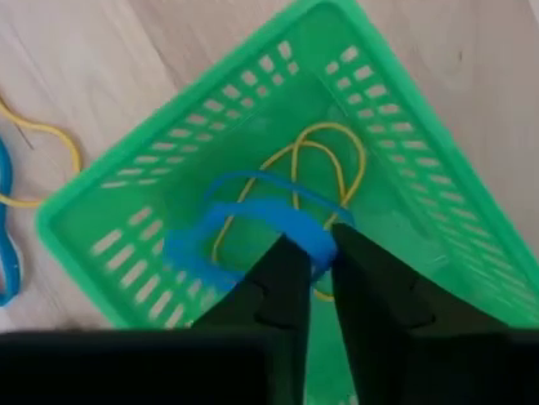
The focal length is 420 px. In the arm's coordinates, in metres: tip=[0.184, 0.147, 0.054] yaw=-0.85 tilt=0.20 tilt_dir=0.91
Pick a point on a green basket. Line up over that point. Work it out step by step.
Green basket: pixel (299, 173)
Going straight down, the gripper lands at: (316, 193)
Error right in the picture ≈ -0.007 m
Error up in the picture ≈ 0.007 m
Picture right, in the arm's axes = (cos(yaw), sin(yaw)) = (cos(-0.85), sin(-0.85)) = (0.660, -0.751)
Picture up, in the arm's axes = (-sin(yaw), cos(yaw)) = (0.751, 0.660)
Move = error right × picture right + error up × picture up = -0.007 × (0.660, -0.751) + 0.007 × (0.751, 0.660) = (0.001, 0.010) m
Goal = tip + move = (0.184, 0.147) + (0.001, 0.010) = (0.185, 0.157) m
Length of the move = √(0.001² + 0.010²) = 0.010 m
Lined up to begin with (within 0.02 m)? 0.010 < 0.02, so yes
